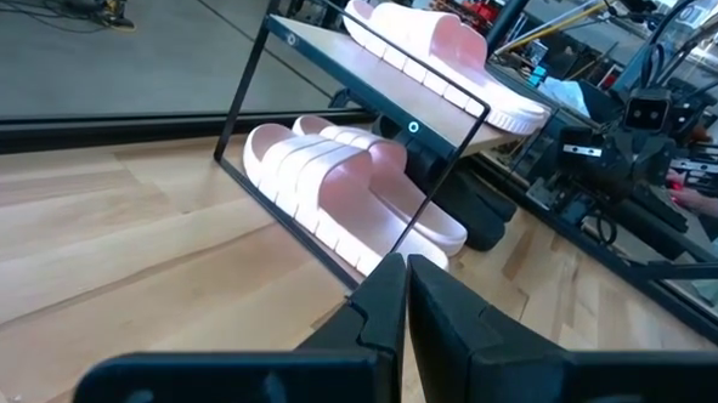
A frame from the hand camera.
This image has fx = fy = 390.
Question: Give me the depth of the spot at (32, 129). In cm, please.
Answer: 31.8

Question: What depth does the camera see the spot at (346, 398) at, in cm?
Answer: 3.5

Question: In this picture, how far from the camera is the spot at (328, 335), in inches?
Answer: 2.5

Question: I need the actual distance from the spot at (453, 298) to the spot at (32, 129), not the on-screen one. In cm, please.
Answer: 37.8

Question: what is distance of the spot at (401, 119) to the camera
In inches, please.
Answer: 11.9

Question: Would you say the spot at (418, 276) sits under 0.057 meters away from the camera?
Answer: nope

